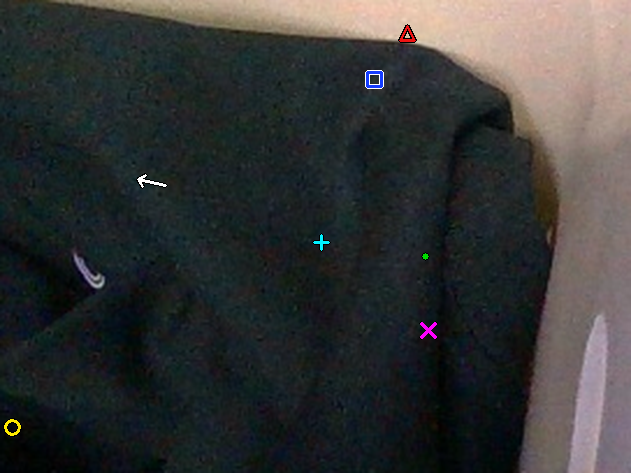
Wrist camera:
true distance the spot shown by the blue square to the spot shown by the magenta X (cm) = 5.7
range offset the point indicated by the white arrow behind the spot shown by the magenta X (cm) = 4.2
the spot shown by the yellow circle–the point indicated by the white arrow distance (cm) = 7.5
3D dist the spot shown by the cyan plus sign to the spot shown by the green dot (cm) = 2.7
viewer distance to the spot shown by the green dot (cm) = 17.4
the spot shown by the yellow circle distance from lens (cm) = 24.0
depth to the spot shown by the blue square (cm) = 19.7
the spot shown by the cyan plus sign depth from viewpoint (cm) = 19.2
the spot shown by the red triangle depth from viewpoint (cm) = 20.6
